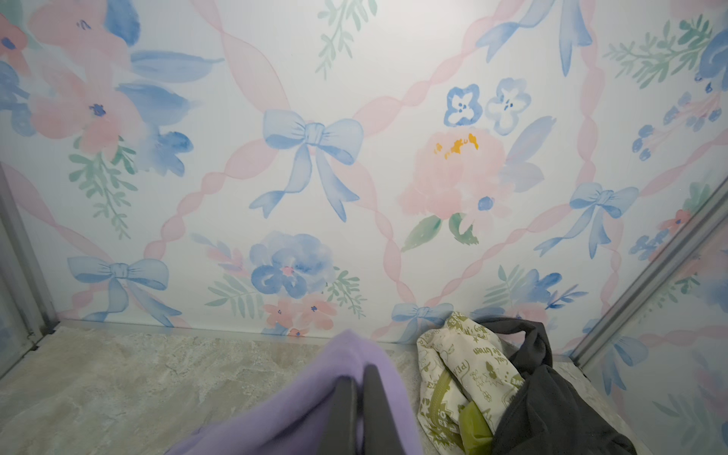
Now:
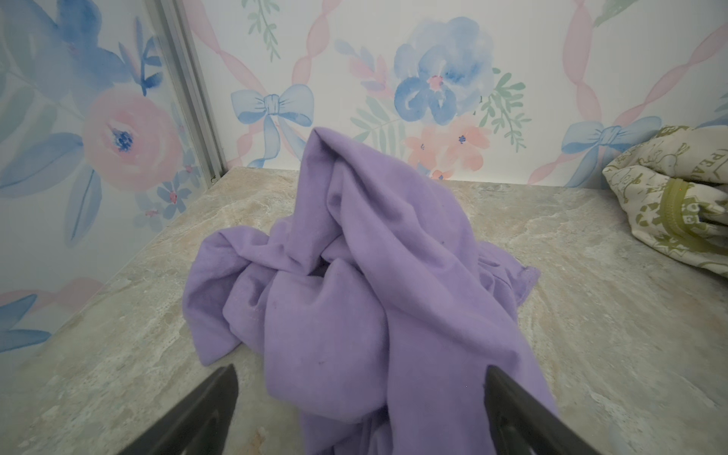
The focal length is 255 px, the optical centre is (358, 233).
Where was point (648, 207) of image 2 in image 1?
[425, 401]
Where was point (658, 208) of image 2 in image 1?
[428, 405]
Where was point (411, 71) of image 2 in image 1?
[265, 261]
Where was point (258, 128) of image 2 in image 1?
[102, 287]
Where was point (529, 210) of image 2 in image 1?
hidden
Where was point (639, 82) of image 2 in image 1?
[435, 284]
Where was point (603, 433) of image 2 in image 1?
out of view
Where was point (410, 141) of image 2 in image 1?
[268, 307]
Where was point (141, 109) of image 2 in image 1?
out of view
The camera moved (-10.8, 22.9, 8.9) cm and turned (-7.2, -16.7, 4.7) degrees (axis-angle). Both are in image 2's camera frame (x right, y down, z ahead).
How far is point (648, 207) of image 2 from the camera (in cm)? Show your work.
Same point in image 1: (425, 401)
Lens distortion: small, but non-square pixels can throw off triangulation
Depth by eye ~ 31.9 cm
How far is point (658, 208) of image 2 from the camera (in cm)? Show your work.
Same point in image 1: (428, 405)
Lens distortion: small, but non-square pixels can throw off triangulation
Depth by eye ~ 31.1 cm
